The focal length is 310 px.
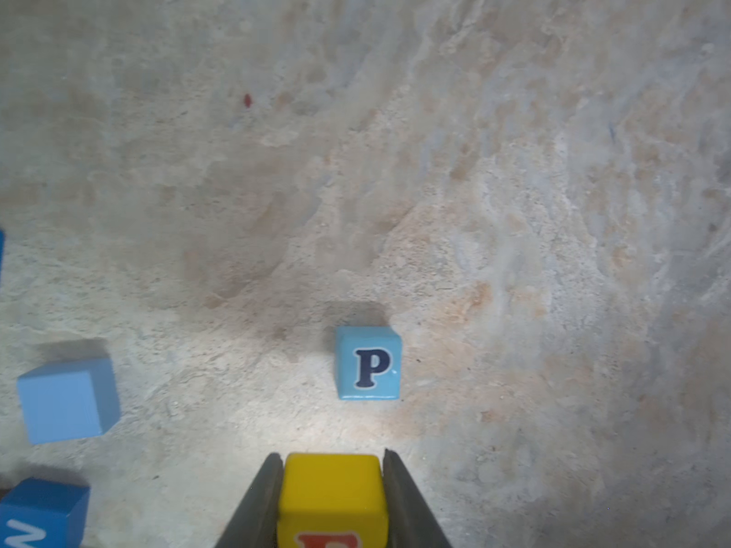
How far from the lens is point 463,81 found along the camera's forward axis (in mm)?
148

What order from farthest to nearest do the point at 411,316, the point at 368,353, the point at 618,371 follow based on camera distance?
the point at 618,371 → the point at 411,316 → the point at 368,353

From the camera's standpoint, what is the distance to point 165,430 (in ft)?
0.449

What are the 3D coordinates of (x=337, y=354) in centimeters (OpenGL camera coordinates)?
(-1.4, -3.5, -14.0)

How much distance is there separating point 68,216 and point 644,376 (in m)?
0.299

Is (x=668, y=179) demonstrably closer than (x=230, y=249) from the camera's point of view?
No

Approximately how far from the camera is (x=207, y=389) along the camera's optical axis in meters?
0.139

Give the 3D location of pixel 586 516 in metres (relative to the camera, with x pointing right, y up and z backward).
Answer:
(0.129, -0.134, -0.190)

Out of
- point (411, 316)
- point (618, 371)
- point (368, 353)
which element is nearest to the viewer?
point (368, 353)

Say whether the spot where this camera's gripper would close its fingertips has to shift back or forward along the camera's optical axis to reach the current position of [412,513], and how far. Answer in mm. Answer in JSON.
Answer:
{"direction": "back", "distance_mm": 26}

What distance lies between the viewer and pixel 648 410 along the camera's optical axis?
18.9 centimetres

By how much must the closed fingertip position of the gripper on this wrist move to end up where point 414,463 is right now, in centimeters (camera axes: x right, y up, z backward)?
(3.5, -4.1, -7.1)

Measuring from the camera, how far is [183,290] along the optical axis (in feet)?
0.435

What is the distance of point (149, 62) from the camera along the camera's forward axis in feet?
0.397

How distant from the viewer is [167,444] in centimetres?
13.8

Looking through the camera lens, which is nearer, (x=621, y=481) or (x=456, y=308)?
(x=456, y=308)

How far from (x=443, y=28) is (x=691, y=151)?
13.9cm

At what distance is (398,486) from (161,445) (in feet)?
0.417

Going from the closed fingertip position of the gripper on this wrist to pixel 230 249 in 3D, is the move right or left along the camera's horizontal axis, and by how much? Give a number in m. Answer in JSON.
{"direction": "left", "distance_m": 0.053}

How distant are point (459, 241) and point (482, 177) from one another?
1.18 inches

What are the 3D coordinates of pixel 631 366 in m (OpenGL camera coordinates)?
(0.145, -0.048, -0.183)

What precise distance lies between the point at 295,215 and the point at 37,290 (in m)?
0.117

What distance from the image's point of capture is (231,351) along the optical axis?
0.458ft

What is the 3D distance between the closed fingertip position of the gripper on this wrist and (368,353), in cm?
4.8

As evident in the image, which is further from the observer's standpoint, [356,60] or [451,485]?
[451,485]

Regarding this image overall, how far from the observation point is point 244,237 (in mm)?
136

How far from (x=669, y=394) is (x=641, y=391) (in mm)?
18
